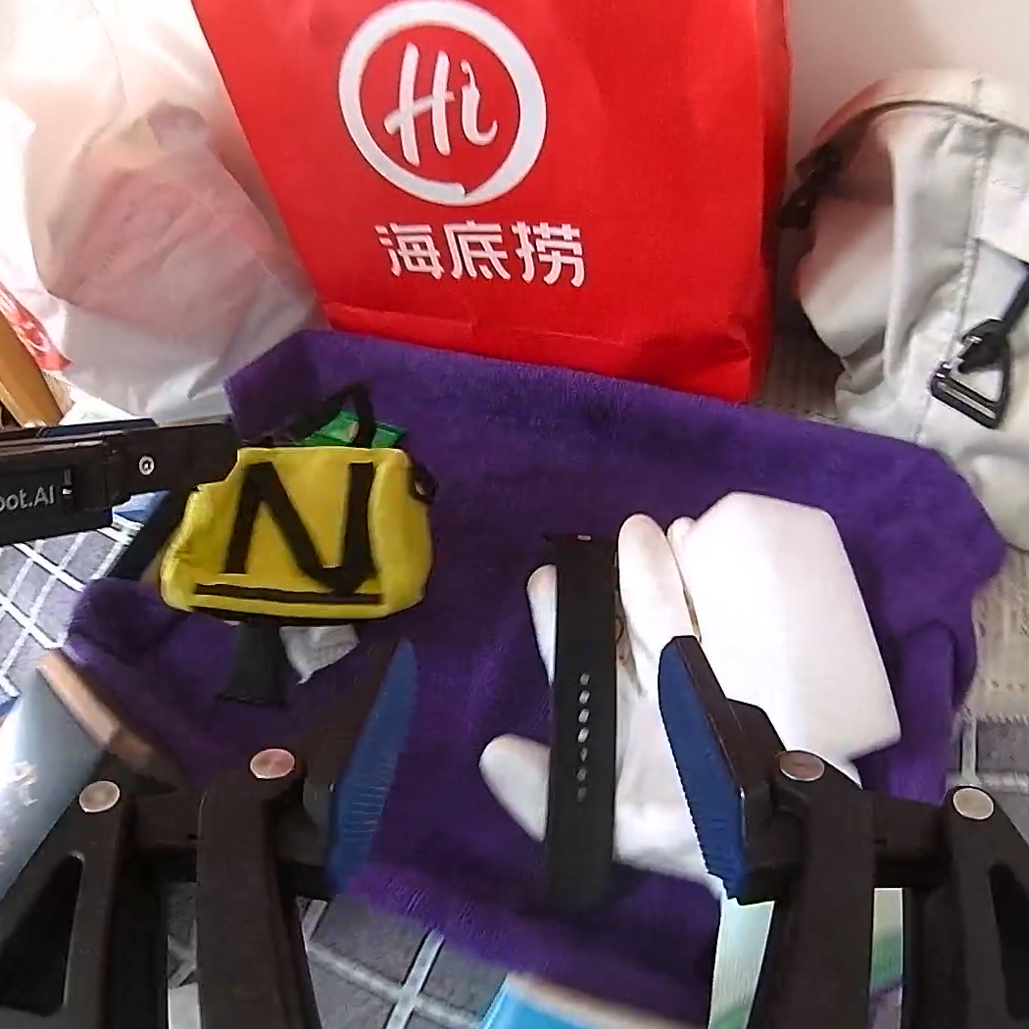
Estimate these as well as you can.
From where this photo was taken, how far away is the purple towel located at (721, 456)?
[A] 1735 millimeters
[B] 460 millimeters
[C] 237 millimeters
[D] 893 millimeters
C
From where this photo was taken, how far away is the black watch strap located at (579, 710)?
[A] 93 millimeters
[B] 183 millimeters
B
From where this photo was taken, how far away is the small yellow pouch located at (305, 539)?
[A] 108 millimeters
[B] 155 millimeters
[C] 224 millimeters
C
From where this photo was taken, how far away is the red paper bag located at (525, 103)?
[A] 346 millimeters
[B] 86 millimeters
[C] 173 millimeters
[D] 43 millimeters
C
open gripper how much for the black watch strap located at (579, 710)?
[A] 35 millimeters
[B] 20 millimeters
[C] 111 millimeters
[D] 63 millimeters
B
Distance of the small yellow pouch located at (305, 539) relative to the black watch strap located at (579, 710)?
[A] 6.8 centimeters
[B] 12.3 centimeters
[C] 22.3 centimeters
B
